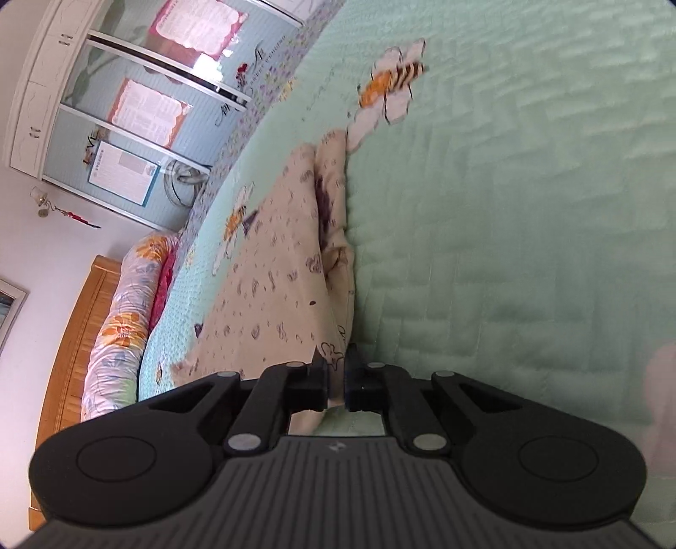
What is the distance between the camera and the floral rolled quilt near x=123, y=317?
110.6 centimeters
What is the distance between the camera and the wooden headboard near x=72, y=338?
121.4 centimeters
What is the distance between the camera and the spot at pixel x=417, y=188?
17.4 centimeters
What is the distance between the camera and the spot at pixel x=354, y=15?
48.8 centimeters
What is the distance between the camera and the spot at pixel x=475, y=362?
11.1 centimeters
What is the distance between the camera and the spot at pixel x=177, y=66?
170.2 centimeters
